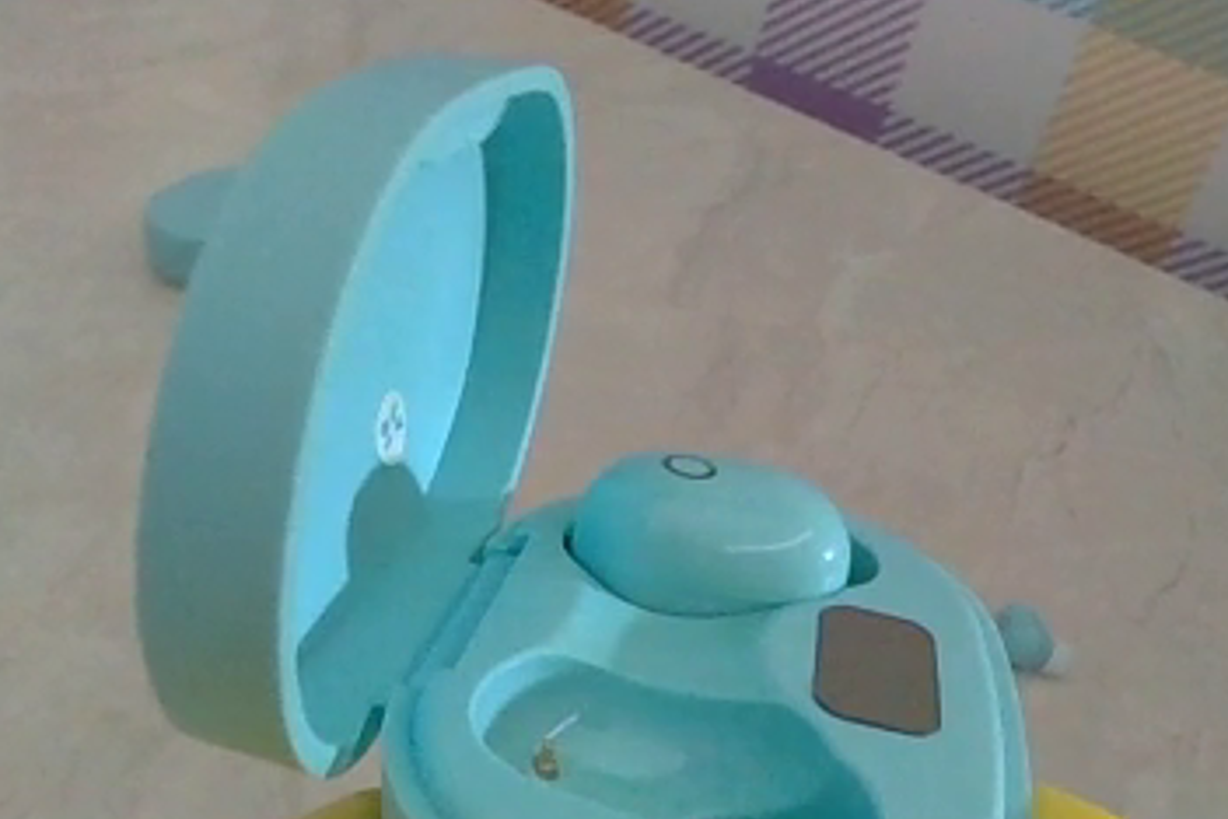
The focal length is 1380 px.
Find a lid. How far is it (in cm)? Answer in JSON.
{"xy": [285, 411], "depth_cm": 6.2}
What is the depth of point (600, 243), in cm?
59.2
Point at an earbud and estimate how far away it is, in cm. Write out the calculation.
Pixel: (683, 533)
Opposite edges: (572, 535), (848, 535)
Span in pixels = 848 - 572 = 276 px
Physical span ≈ 2.1 cm
Depth = focal length · physical span / span in pixels = 1380 · 2.1 / 276 = 10.5 cm
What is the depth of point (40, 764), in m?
0.342
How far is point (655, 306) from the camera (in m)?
0.561
